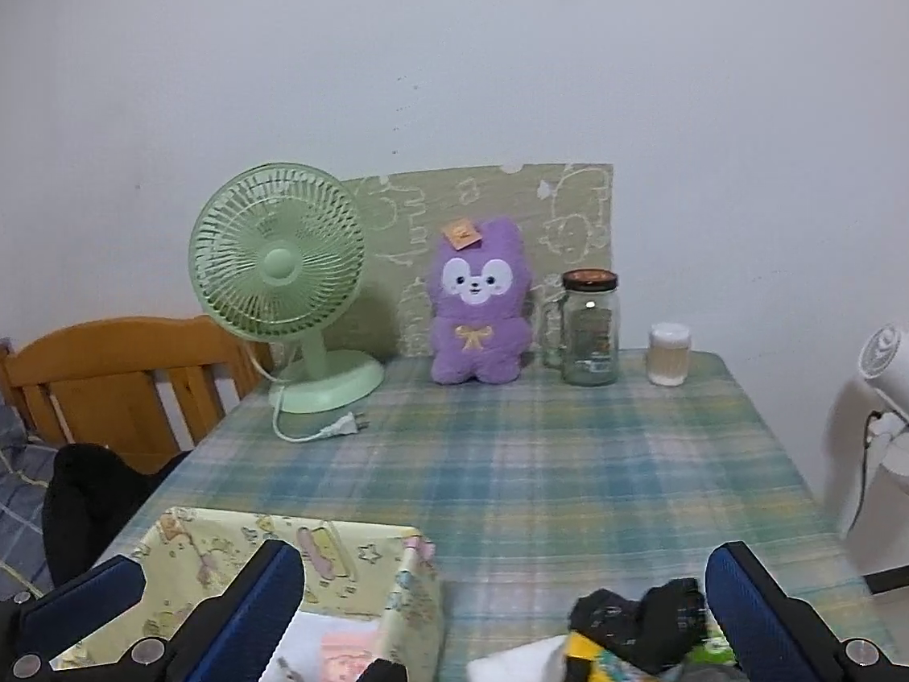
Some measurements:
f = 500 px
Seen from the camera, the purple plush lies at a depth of 0.625 m.
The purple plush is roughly 0.121 m across.
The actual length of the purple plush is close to 0.216 m.
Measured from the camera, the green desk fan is 0.483 m away.
